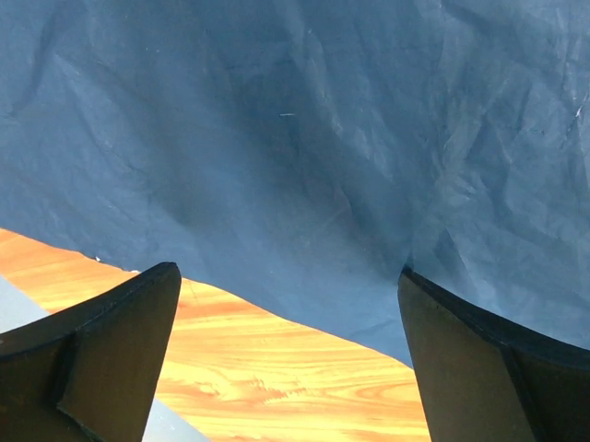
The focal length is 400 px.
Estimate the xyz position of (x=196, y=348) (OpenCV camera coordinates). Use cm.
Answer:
(-5.9, 7.7, 23.6)

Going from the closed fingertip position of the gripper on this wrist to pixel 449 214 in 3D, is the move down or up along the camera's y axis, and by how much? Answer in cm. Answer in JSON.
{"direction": "up", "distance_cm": 2.2}

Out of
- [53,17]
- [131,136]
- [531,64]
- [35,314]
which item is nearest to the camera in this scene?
[531,64]

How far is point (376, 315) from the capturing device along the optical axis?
0.552 feet

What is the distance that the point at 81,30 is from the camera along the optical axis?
0.11 m

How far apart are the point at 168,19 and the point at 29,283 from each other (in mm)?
205

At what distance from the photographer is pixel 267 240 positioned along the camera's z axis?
0.503ft

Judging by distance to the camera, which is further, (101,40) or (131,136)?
(131,136)

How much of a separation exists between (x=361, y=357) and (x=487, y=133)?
5.08 inches

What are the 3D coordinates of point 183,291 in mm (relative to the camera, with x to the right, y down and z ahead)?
(-55, 35, 197)

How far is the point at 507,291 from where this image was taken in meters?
0.14

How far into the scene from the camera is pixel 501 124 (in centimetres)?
10.2

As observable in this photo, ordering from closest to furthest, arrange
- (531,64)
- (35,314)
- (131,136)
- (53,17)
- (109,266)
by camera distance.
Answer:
(531,64) < (53,17) < (131,136) < (109,266) < (35,314)

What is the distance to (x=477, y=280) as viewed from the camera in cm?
14.0

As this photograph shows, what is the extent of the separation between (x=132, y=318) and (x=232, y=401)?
199 millimetres

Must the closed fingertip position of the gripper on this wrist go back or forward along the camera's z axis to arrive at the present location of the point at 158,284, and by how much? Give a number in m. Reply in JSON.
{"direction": "back", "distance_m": 0.023}

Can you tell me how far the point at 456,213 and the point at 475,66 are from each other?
0.149 feet

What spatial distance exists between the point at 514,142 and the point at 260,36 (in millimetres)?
71

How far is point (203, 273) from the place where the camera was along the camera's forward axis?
181 mm

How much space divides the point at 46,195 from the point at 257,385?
0.16 m

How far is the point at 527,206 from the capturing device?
0.379 ft

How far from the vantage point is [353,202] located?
0.13 metres

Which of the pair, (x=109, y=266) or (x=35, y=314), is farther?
(x=35, y=314)

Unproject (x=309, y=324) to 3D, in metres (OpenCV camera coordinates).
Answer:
(0.007, 0.049, 0.187)

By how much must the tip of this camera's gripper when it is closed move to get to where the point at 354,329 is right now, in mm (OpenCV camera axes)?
(30, 29, 30)

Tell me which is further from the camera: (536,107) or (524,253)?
(524,253)

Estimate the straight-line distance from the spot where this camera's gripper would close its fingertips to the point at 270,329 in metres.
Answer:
0.06
